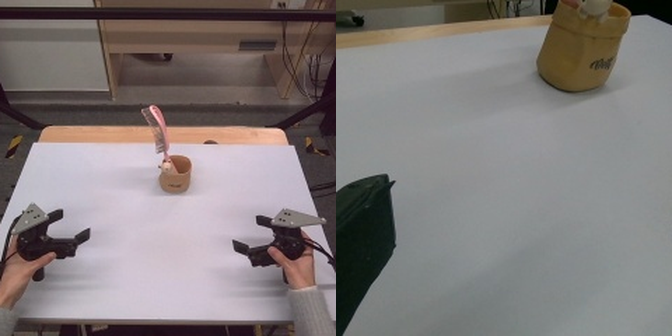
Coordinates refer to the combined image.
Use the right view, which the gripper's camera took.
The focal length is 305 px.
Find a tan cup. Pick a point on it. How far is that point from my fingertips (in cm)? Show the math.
Where the fingertips would meet: at (528, 188), depth ≈ 11.4 cm
Tan cup: at (584, 46), depth ≈ 29.1 cm
Forward = object depth - fingertip depth = 29.1 - 11.4 = 17.7 cm
Right of the fingertips ≈ 6.9 cm
Down from the fingertips ≈ -12.4 cm
Total distance = √(forward² + right² + down²) = √(17.7² + 6.9² + (-12.4)²) = 22.7 cm
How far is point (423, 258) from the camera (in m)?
0.165
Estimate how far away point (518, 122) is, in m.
0.271
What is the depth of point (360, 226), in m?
0.073
